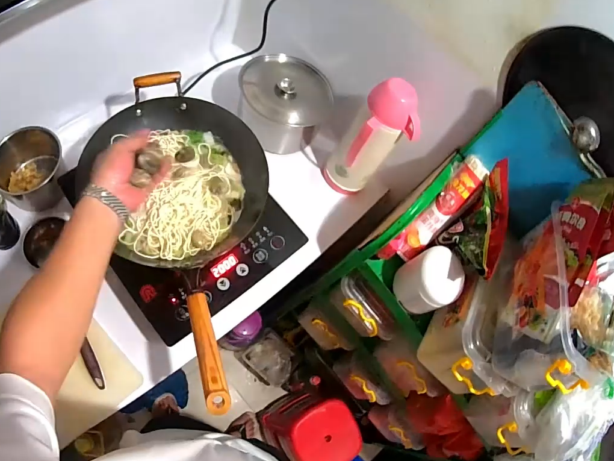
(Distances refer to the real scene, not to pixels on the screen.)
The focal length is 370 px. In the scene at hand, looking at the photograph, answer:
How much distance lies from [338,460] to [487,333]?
81.0cm

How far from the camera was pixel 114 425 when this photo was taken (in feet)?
3.434

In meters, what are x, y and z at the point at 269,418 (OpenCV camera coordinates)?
(-0.100, 0.711, 1.284)

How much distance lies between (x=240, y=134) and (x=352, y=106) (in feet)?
1.053

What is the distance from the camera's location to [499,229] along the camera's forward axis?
58.7 centimetres

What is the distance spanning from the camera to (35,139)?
1.917 feet

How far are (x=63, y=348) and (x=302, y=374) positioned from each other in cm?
108.3

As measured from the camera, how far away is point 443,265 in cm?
64.3

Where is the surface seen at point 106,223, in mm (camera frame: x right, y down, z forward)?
(-233, -8, 387)

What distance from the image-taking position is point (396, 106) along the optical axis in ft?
2.207

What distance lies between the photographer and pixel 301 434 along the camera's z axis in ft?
3.449

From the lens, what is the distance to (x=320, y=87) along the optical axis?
84.3 centimetres

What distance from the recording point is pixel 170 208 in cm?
61.4

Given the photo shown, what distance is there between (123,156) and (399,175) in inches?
25.11

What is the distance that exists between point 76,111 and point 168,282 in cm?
53.0

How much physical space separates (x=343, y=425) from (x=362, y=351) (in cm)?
36.9

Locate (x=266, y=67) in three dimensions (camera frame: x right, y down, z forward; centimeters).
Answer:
(-7.8, -38.0, 80.8)

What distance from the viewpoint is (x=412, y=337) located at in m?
0.731
